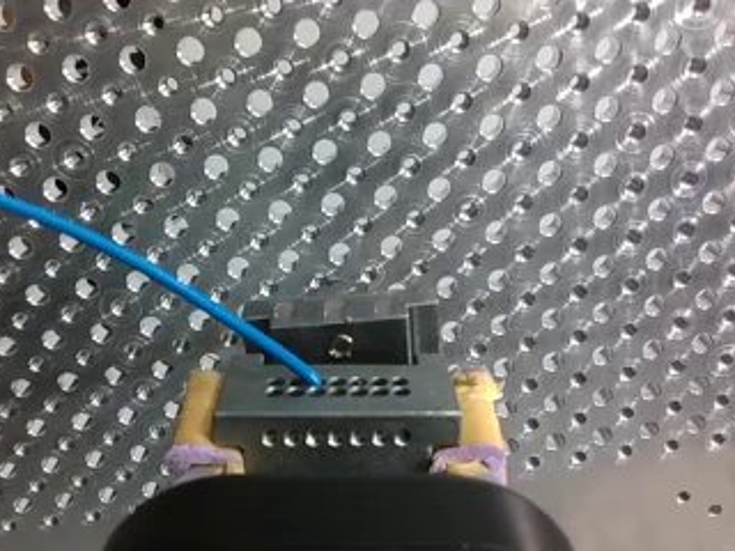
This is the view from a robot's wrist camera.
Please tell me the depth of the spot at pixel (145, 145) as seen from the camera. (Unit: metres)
I'd say 0.243 m.
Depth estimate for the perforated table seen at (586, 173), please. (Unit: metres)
I'd say 0.258 m.
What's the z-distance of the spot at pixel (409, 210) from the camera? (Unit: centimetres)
Roughly 26.0 cm from the viewpoint.
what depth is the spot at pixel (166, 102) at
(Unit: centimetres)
23.8 cm from the camera.
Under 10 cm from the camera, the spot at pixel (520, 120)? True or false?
false
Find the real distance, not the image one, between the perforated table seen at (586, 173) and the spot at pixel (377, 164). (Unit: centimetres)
About 7.6 cm, straight-line.
